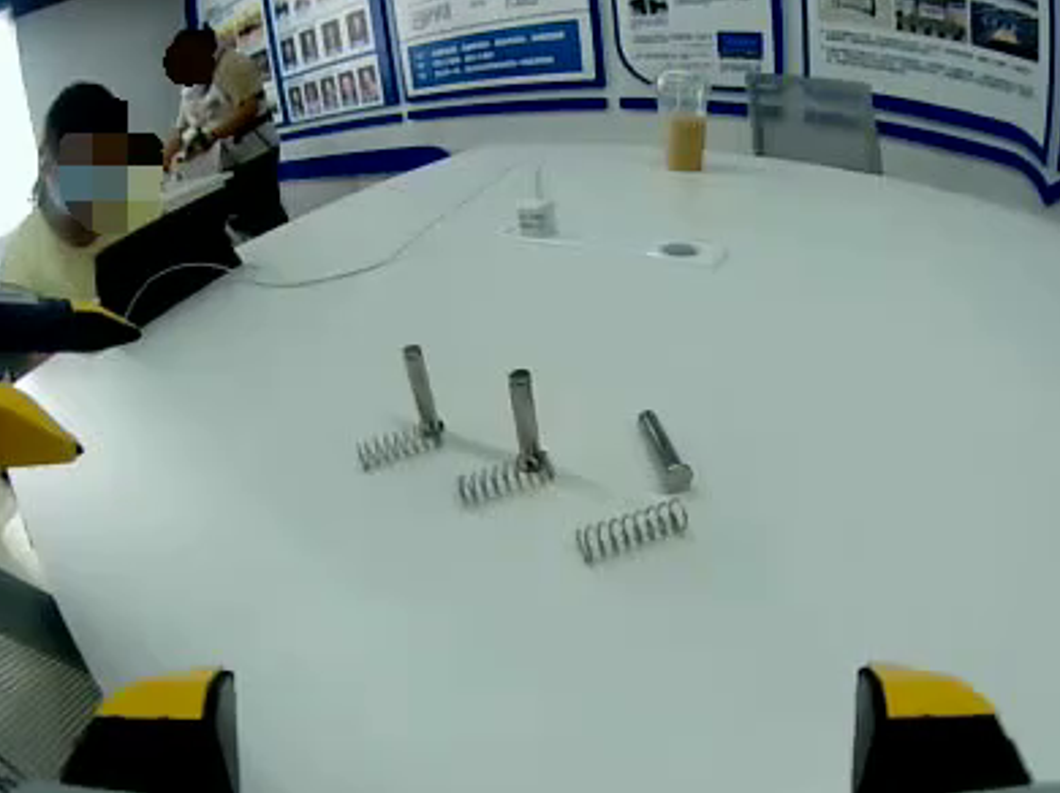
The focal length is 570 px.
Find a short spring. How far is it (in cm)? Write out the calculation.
Position in the image: (661, 522)
Edge pixels: (581, 547), (687, 512)
Apparent span = sqrt((687 - 581)^2 + (547 - 512)^2) = 112 px
True span ≈ 5.4 cm
Distance = focal length * true span / apparent span = 570 * 5.4 / 112 = 27.5 cm
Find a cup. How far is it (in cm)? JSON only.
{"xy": [680, 88], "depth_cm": 80.3}
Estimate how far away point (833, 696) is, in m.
0.182
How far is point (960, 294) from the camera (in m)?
0.457
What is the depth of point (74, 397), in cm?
45.9
